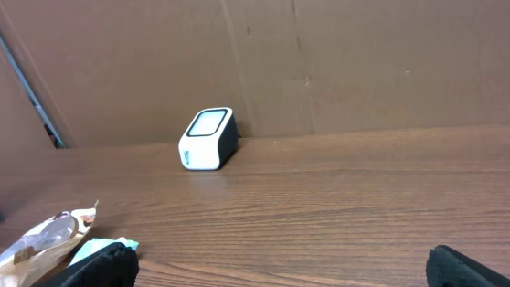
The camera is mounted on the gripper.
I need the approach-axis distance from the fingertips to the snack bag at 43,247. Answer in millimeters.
214 mm
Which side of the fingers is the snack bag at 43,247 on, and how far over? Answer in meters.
0.311 m to the left
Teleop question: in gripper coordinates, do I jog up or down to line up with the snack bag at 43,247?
down
